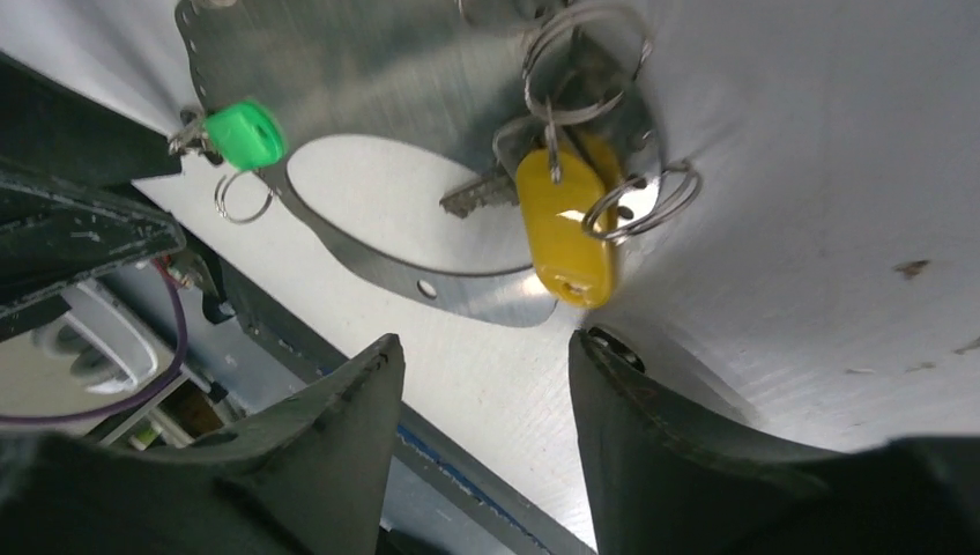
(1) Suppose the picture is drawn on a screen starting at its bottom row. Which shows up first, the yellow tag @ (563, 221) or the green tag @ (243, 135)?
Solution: the yellow tag
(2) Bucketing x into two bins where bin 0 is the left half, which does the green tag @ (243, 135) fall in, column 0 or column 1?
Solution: column 0
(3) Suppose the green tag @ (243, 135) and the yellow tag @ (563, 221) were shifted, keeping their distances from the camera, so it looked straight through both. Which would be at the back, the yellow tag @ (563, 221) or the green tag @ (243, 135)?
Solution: the green tag
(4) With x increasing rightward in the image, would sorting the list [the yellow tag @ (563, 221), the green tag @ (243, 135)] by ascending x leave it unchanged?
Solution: no
